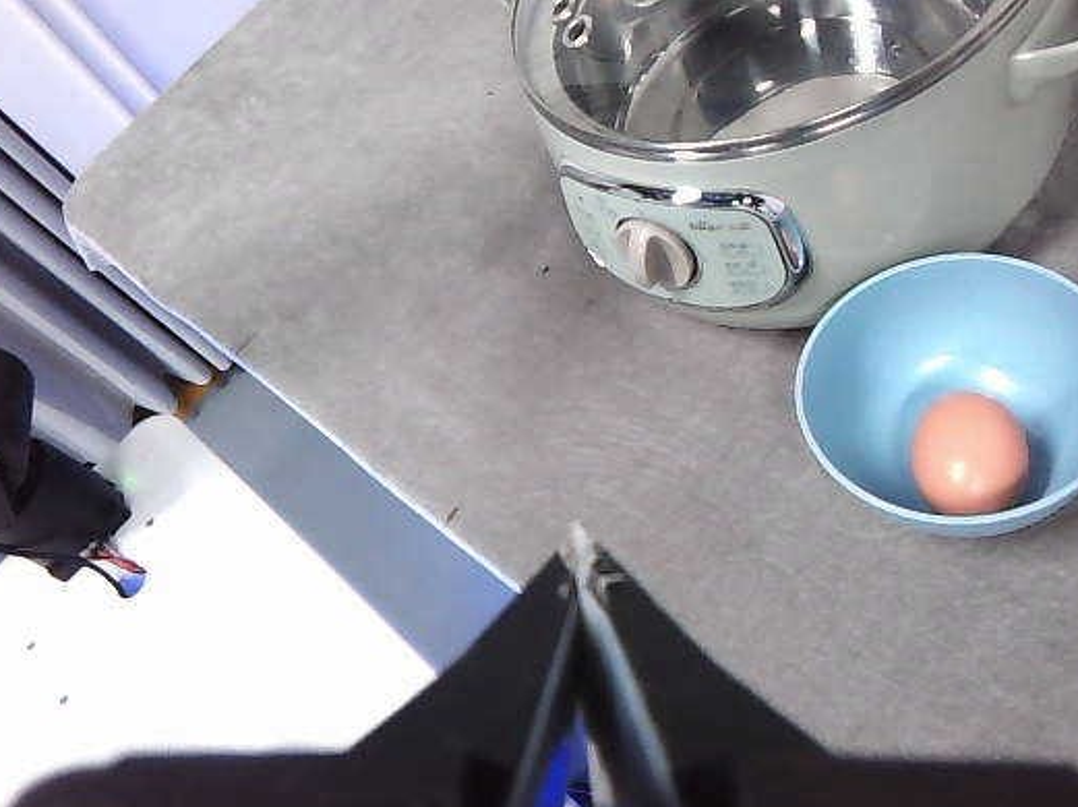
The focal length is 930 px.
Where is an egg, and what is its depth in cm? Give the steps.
Location: (971, 450)
Edge pixels: (970, 392), (970, 514)
Apparent span = 514 - 392 = 122 px
Actual span: about 5.1 cm
Depth = focal length * actual span / apparent span = 930 * 5.1 / 122 = 38.9 cm
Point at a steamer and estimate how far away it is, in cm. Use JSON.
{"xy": [857, 170], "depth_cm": 35.6}
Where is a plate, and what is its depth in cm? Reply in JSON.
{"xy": [878, 365], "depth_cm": 40.7}
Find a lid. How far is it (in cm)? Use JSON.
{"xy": [785, 5], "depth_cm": 48.7}
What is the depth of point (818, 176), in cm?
35.6
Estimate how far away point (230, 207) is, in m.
0.69
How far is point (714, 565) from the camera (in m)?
0.41
